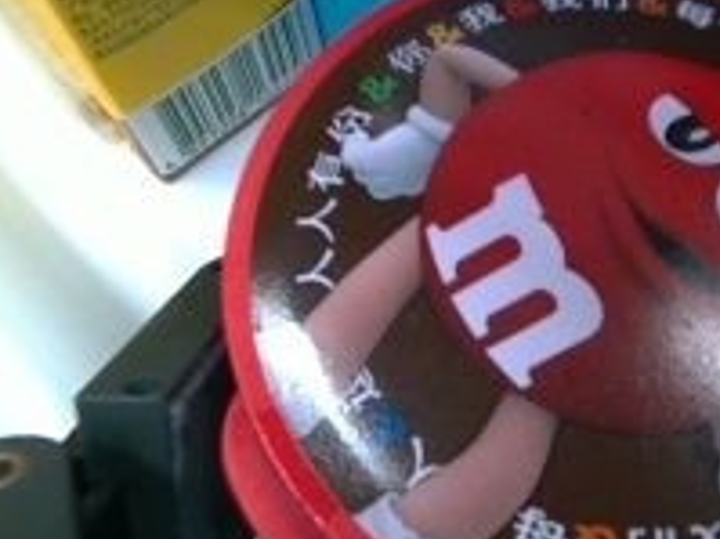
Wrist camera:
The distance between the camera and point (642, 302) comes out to 2.4 in.
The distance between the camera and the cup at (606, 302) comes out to 2.4 in.
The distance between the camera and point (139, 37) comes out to 5.0 in.
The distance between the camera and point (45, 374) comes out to 5.8 in.
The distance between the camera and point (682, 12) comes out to 2.6 in.
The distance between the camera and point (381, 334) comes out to 2.4 in.
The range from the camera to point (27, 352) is 5.8 in.
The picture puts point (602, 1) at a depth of 2.7 in.
